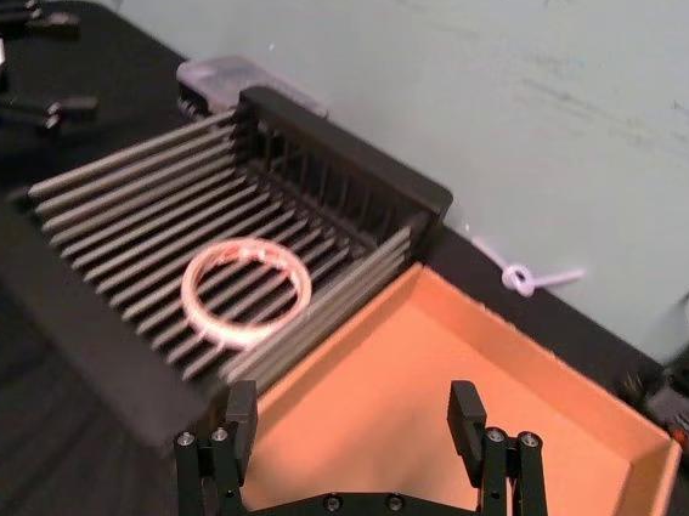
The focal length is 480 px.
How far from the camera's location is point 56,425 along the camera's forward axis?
28.0cm

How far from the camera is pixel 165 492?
0.867 ft

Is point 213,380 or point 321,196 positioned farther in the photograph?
point 321,196

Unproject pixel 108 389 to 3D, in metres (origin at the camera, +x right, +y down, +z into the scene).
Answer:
(-0.106, 0.059, 0.214)

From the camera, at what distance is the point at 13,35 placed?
1.105 ft

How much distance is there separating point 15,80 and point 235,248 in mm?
393

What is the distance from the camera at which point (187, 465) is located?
0.477ft

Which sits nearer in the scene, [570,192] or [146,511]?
[146,511]

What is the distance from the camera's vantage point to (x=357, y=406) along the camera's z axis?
1.047 feet

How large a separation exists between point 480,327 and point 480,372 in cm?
3.3

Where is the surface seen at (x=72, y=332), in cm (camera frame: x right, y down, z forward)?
(-13.4, 3.7, 23.3)

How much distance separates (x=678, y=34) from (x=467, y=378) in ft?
0.838

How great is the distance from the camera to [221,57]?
554 millimetres

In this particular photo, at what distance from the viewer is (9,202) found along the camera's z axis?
0.946ft

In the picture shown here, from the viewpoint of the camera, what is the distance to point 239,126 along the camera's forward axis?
430 mm

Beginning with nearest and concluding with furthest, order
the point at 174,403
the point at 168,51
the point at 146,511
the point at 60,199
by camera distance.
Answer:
the point at 174,403
the point at 146,511
the point at 60,199
the point at 168,51

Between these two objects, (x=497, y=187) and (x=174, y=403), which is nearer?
(x=174, y=403)

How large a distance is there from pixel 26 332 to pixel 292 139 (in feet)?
0.800

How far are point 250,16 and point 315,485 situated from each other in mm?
484

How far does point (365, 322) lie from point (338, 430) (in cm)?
7.2

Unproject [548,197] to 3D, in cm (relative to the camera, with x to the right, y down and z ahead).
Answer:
(16.5, -4.9, 38.8)

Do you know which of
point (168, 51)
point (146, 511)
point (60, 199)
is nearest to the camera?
point (146, 511)

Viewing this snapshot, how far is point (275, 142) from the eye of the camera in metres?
0.462
